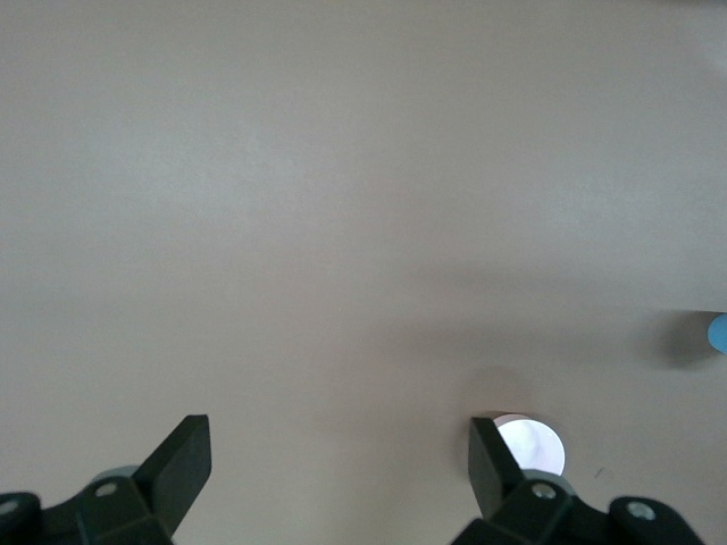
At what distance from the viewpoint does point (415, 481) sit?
65.0 cm

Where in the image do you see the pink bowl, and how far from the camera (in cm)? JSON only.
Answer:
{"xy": [532, 445], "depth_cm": 62.7}

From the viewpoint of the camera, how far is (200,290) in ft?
2.013

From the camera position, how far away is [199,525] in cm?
65.9

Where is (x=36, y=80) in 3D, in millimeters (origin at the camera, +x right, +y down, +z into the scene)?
(-436, -261, 577)

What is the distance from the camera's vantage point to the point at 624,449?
64.4cm

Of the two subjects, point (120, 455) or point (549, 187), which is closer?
point (549, 187)

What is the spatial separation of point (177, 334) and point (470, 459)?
21.67 inches

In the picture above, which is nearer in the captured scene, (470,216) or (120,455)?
(470,216)

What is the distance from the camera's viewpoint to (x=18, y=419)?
637 millimetres

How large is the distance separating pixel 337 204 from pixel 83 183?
34.8 centimetres

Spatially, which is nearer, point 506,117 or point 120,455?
point 506,117

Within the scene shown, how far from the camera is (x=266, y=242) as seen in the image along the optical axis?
606mm

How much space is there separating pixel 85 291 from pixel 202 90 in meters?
0.323

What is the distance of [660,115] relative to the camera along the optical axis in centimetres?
58.5

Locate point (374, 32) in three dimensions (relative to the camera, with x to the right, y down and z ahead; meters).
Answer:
(0.009, -0.320, 0.571)

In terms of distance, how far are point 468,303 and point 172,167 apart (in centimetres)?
44.7

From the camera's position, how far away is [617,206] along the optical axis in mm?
600
